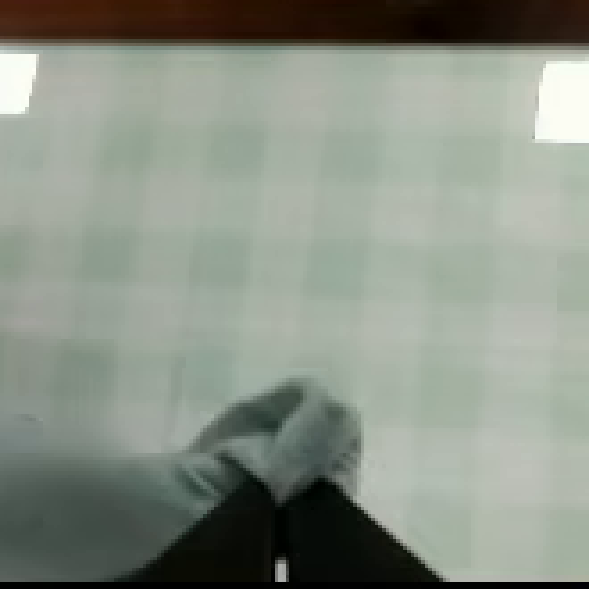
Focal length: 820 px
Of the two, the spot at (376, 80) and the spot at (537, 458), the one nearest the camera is the spot at (537, 458).
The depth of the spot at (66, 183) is 0.590 m.
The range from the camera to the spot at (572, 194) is 0.540 m.
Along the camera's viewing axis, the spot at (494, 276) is 0.530 m out.
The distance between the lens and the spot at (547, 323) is 0.518 m.
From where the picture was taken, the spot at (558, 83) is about 0.563 m away.
